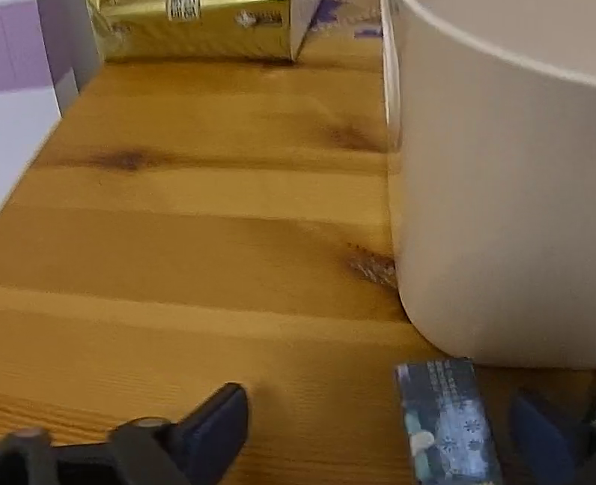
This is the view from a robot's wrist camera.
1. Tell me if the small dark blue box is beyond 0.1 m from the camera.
Yes.
